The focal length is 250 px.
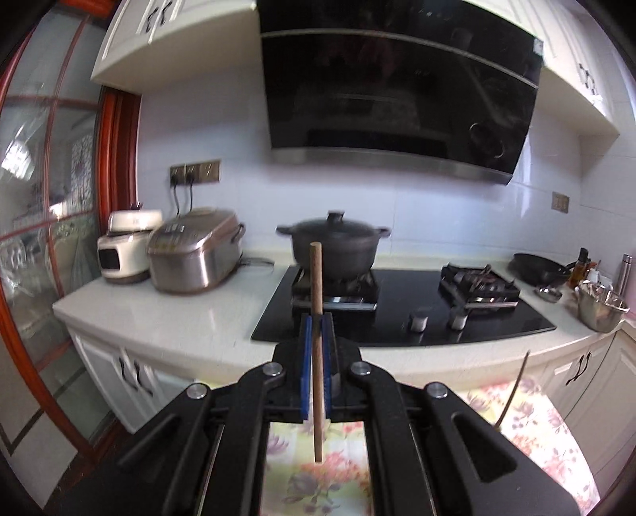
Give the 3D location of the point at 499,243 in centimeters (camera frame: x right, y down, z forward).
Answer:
(81.5, -8.0, 87.7)

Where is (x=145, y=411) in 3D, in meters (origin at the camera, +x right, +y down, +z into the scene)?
(-0.571, 0.500, 0.551)

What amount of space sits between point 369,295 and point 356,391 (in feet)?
1.733

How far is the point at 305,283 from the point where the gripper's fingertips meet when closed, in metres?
0.473

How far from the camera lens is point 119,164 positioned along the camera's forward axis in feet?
2.697

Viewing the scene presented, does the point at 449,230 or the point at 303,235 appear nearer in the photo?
the point at 303,235

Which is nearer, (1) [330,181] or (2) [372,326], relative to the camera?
(2) [372,326]

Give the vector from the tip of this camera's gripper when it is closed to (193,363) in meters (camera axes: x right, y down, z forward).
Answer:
(-0.242, 0.166, 0.277)

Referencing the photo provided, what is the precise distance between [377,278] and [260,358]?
48.2cm

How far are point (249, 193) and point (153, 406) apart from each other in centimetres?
83.7

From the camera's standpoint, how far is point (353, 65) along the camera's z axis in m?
0.513

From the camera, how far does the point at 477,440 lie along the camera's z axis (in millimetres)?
44

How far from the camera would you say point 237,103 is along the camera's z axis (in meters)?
0.788

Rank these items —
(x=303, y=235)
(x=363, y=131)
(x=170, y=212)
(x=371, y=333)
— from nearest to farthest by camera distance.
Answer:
(x=371, y=333), (x=303, y=235), (x=363, y=131), (x=170, y=212)

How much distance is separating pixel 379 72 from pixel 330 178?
428 millimetres

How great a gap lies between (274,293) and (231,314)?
141 millimetres

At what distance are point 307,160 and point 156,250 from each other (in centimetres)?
54.7

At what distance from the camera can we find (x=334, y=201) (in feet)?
2.915

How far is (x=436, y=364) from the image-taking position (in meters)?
0.386

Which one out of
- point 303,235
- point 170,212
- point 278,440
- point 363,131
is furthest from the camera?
point 170,212

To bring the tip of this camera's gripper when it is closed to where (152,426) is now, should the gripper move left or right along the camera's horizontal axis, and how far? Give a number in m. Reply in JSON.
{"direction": "left", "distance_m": 0.047}

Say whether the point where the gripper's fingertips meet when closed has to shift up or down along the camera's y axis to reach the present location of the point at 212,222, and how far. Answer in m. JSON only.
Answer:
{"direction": "up", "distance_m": 0.150}

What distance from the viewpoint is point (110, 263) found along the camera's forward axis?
0.612 m

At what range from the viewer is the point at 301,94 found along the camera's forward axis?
1.946 ft

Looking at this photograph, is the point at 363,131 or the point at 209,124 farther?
the point at 209,124

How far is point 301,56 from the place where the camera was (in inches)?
19.58

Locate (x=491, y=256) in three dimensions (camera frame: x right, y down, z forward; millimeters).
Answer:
(781, -23, 898)
